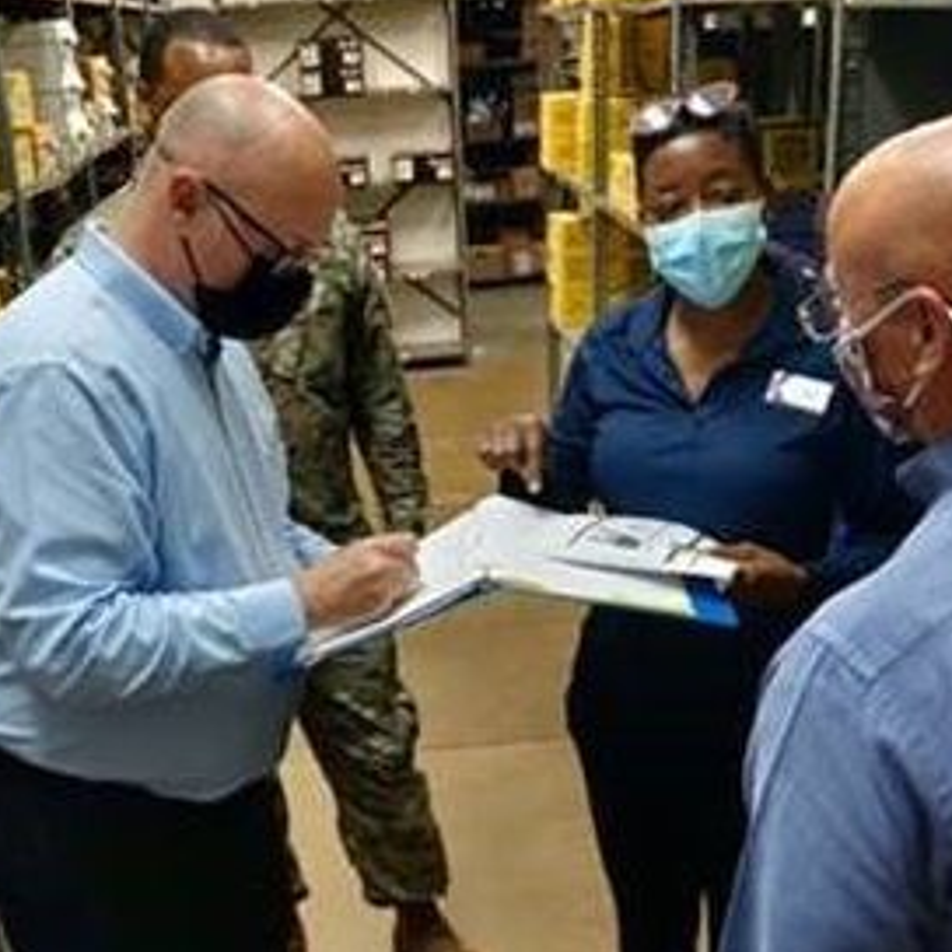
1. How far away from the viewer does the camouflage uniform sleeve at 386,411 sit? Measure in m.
3.11 m
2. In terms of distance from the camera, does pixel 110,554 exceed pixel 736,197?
no
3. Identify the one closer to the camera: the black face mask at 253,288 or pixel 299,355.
the black face mask at 253,288
